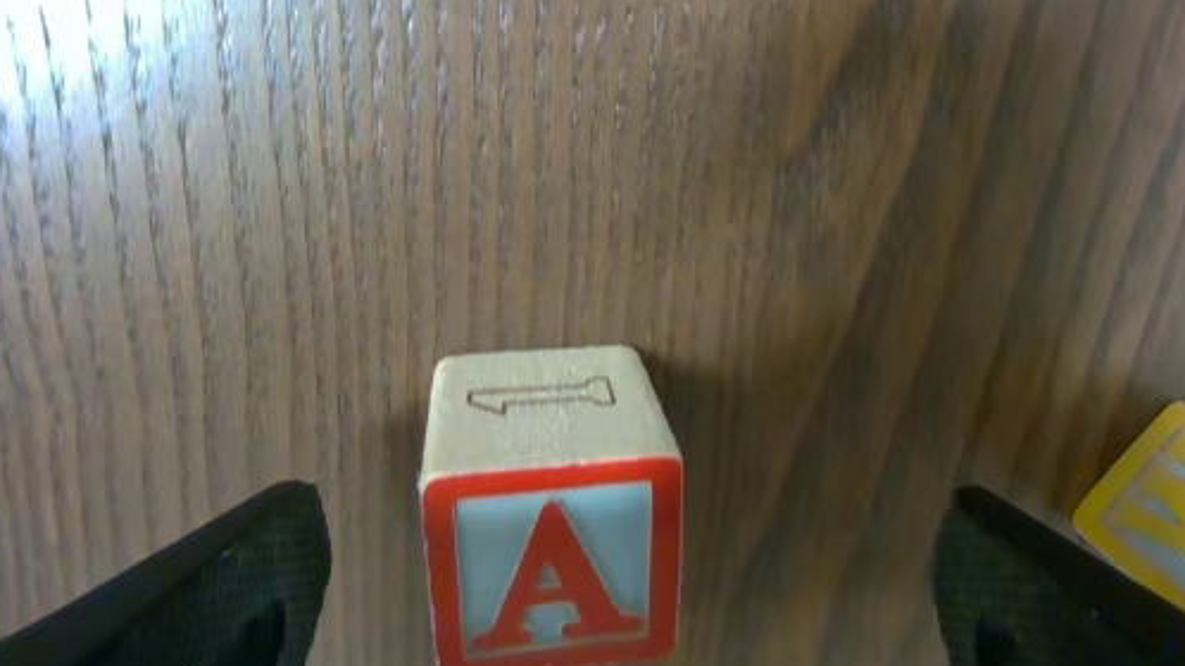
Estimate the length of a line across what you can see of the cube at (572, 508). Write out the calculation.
Actual size: about 2.9 cm
Edges: (424, 520), (682, 500)
Size in the image = sqrt((682 - 424)^2 + (520 - 500)^2) = 259 px
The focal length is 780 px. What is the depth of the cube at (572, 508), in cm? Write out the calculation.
Distance from the camera = focal length * actual size / size in the image = 780 * 2.9 / 259 = 8.7 cm
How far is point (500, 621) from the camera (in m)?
0.09
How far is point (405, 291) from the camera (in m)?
0.11
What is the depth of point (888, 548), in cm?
13.8
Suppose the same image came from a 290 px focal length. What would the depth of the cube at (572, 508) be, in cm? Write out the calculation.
Distance from the camera = focal length * actual size / size in the image = 290 * 2.9 / 259 = 3.2 cm
